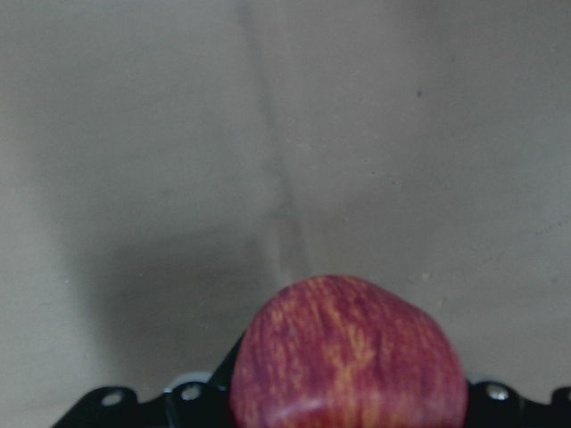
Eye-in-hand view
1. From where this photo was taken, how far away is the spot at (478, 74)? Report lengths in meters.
0.180 meters
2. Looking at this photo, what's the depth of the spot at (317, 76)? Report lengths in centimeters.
18.0 centimeters
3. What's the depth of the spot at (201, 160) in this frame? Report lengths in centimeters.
18.6 centimeters
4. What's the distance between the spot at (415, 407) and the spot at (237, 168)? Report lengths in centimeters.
12.4 centimeters
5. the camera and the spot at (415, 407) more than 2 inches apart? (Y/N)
Y
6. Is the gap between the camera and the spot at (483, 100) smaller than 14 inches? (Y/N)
Y
